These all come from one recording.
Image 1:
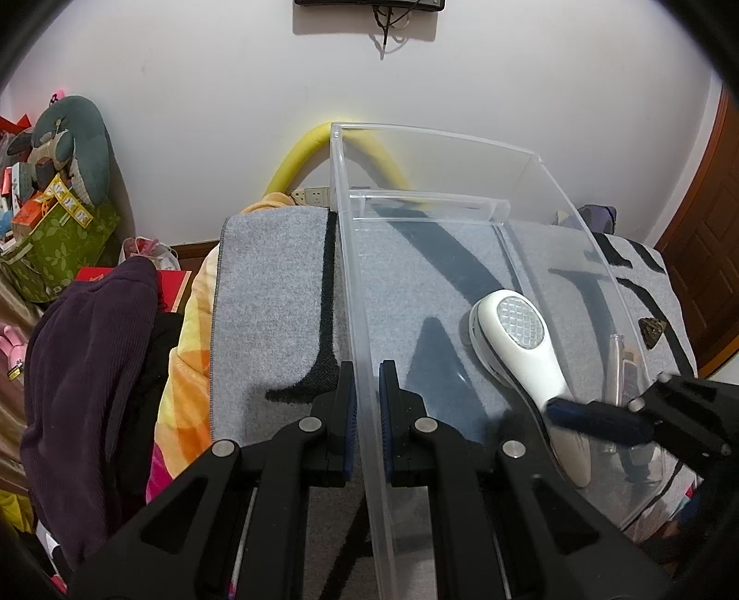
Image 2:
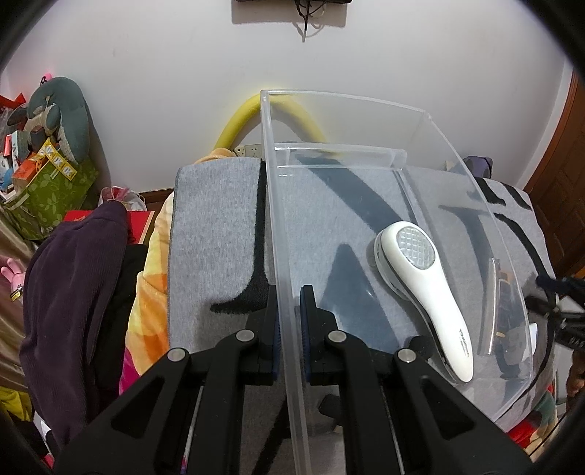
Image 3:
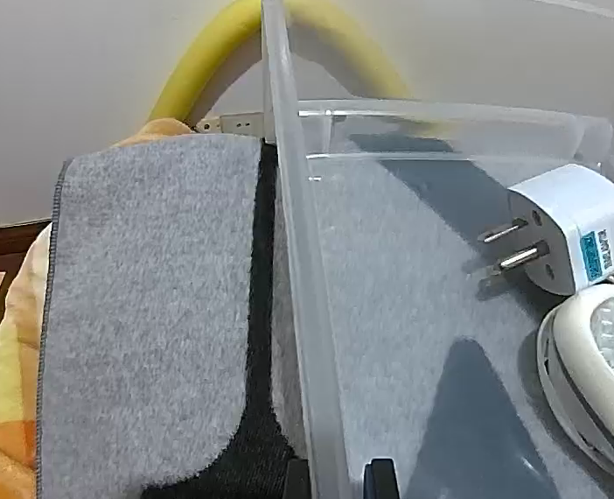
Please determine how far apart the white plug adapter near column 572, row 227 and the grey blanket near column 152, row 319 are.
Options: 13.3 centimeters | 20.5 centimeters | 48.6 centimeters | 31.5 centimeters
13.3 centimeters

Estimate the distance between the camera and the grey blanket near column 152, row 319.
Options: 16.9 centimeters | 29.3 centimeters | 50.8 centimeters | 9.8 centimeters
16.9 centimeters

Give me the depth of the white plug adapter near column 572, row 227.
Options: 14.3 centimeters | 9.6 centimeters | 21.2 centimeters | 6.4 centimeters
14.3 centimeters

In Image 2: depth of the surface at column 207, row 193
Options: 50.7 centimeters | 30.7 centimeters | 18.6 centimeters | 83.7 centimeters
18.6 centimeters

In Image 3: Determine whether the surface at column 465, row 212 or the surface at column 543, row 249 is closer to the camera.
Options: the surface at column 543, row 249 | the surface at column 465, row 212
the surface at column 543, row 249

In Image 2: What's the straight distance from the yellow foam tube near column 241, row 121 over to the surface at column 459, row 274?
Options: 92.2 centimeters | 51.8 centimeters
92.2 centimeters

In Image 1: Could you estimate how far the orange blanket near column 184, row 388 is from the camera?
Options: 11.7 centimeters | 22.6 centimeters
22.6 centimeters

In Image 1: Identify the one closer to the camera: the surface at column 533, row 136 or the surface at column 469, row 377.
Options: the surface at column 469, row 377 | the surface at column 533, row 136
the surface at column 469, row 377

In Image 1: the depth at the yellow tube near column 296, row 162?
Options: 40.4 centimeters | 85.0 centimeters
85.0 centimeters

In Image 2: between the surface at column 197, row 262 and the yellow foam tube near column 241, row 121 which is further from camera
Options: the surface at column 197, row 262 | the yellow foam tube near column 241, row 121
the yellow foam tube near column 241, row 121

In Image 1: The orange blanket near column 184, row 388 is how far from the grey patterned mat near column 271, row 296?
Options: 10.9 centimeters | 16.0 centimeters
16.0 centimeters

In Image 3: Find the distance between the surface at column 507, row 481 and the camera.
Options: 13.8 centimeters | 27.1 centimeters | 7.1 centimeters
13.8 centimeters

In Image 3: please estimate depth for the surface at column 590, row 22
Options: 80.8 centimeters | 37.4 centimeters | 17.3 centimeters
17.3 centimeters

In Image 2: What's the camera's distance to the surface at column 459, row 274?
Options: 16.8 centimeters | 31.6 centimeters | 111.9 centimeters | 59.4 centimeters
16.8 centimeters

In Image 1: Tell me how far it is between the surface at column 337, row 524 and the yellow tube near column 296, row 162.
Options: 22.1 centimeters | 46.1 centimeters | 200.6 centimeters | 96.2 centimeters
96.2 centimeters

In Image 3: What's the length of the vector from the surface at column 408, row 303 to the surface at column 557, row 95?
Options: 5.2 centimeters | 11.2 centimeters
11.2 centimeters

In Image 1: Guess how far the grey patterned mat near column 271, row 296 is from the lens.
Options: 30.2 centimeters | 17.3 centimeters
17.3 centimeters

